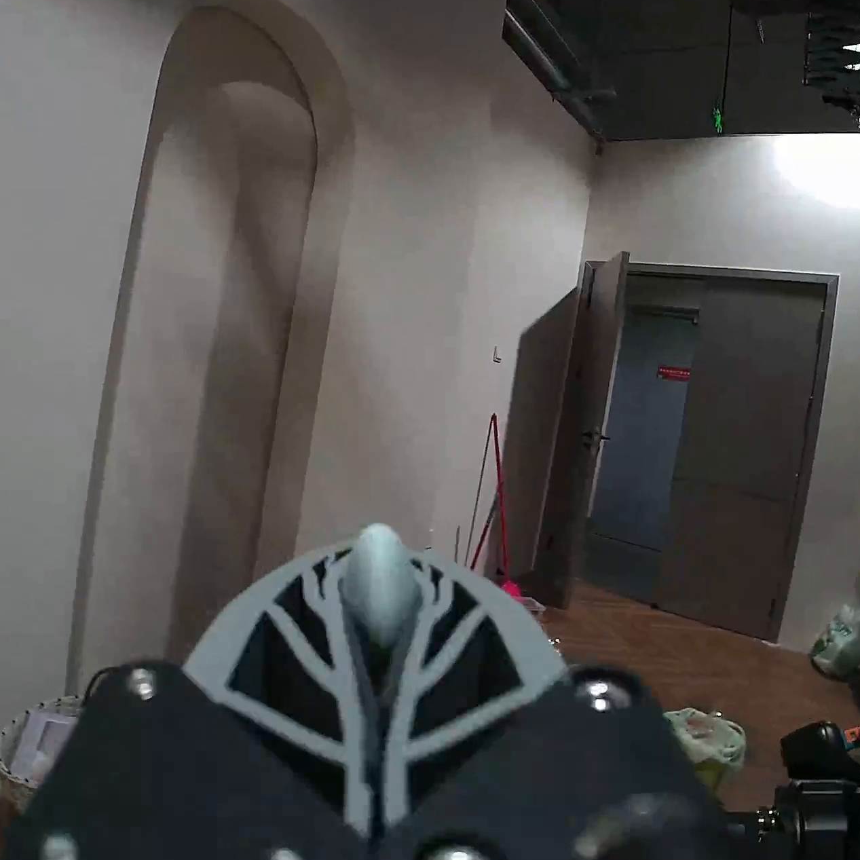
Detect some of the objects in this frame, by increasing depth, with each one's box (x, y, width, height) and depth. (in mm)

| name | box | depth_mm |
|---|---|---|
| gray door | [655, 279, 170, 358] | 3779 |
| gray door | [519, 253, 110, 354] | 4228 |
| gray door | [589, 308, 109, 244] | 4780 |

